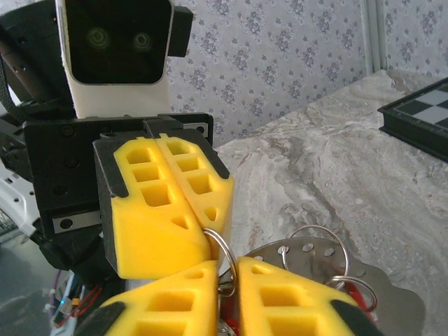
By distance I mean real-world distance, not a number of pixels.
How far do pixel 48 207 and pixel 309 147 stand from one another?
1.604 ft

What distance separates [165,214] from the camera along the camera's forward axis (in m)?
0.094

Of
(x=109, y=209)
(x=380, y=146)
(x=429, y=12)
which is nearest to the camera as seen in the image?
(x=109, y=209)

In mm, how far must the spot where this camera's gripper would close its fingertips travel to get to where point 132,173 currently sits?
51

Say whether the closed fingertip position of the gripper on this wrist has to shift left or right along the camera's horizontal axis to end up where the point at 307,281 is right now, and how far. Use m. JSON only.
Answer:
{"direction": "right", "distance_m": 0.021}

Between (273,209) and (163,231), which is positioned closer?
(163,231)

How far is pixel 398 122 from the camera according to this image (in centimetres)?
45.0

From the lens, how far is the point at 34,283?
51.5 centimetres

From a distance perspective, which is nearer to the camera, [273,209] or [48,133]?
[48,133]

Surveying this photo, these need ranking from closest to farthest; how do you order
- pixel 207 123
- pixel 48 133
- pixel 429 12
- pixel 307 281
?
pixel 307 281, pixel 48 133, pixel 207 123, pixel 429 12

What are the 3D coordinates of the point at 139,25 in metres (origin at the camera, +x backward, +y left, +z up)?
(-0.119, 0.038, 0.063)

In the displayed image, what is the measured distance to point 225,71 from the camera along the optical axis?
671 millimetres

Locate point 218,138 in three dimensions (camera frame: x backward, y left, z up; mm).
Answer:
(-743, 19, 80)

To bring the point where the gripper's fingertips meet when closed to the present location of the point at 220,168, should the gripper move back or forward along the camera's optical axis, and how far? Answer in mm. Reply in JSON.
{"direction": "forward", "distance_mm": 28}

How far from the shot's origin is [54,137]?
121mm

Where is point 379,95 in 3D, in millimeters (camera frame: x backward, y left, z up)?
(-605, -344, 161)

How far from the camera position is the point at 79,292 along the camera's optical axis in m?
0.441

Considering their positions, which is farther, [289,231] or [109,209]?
[289,231]

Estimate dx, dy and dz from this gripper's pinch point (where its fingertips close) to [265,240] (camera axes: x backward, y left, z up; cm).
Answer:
(-30.3, -5.8, -6.9)

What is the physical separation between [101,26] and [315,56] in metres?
0.704

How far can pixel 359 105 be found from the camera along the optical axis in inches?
23.88

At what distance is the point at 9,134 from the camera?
0.757 feet

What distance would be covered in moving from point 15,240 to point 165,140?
2.559 feet

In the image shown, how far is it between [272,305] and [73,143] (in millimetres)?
110

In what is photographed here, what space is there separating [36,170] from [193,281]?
0.096m

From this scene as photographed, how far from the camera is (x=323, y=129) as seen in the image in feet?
1.907

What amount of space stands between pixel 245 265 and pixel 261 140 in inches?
22.53
